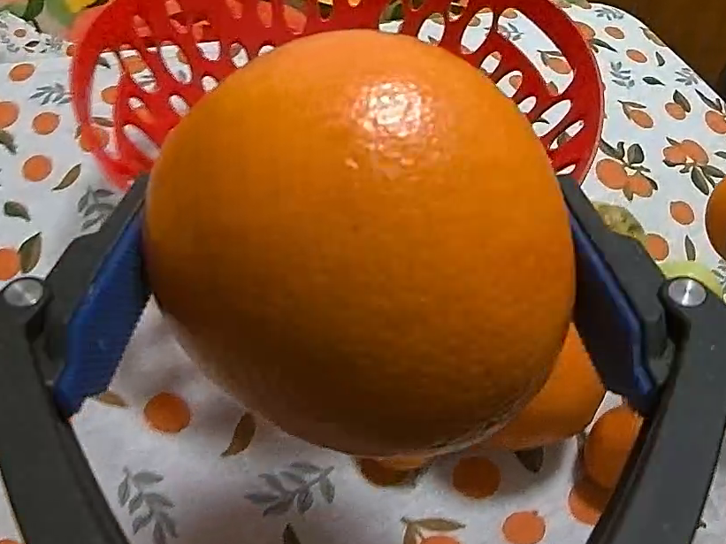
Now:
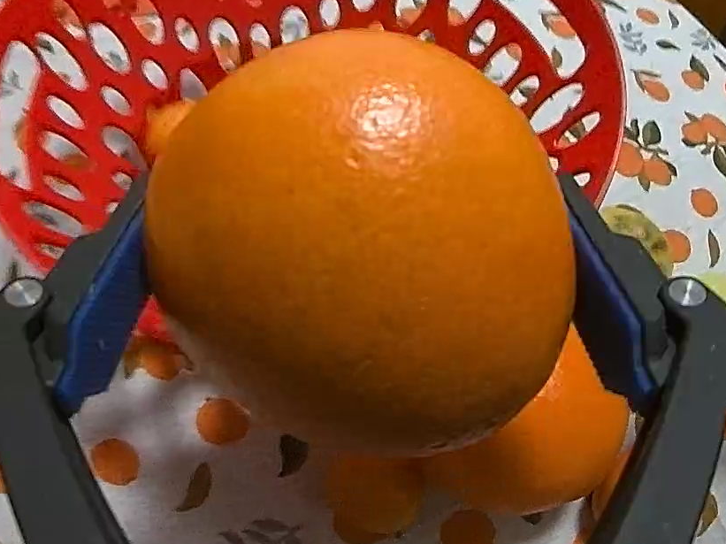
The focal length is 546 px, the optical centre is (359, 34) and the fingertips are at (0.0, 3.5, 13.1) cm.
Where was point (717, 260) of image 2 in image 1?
[693, 260]
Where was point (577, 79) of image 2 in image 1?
[567, 98]
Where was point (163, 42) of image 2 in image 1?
[218, 60]
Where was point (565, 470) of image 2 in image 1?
[556, 403]
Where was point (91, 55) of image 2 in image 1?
[161, 66]
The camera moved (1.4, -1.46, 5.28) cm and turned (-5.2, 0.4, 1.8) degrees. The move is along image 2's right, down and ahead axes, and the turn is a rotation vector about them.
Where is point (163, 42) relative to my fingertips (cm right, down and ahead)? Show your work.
In image 1: (218, 60)
Lens distortion: too large to triangulate
Estimated depth ~ 26.6 cm
Right of the camera ~ -10.0 cm
Down from the camera ~ 0.4 cm
Offset = (right, down, depth) - fingertips = (-10.0, 0.4, 26.6) - (0.0, 3.5, 13.1) = (-10.0, -3.1, 13.5) cm
Between the fingers? no
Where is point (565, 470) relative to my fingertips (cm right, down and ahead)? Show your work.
In image 1: (556, 403)
Lens distortion: too large to triangulate
Estimated depth ~ 11.2 cm
Right of the camera ~ 6.0 cm
Down from the camera ~ 12.7 cm
Offset = (right, down, depth) - fingertips = (6.0, 12.7, 11.2) - (0.0, 3.5, 13.1) = (6.0, 9.2, -1.9) cm
Between the fingers? no
